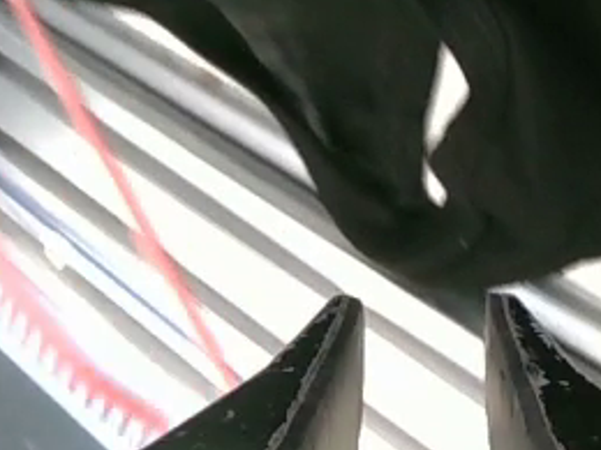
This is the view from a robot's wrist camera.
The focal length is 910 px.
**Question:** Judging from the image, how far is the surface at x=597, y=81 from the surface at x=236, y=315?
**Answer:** They're about 0.159 meters apart.

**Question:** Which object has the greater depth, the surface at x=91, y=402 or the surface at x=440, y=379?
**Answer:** Farther: the surface at x=91, y=402

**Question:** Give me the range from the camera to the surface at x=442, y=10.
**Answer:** Depth: 0.213 meters.

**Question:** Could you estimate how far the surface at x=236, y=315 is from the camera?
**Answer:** Depth: 0.319 meters.

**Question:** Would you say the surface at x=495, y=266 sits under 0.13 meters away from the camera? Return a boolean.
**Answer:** false

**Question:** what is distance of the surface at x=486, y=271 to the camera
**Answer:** The surface at x=486, y=271 sits about 0.242 meters away.

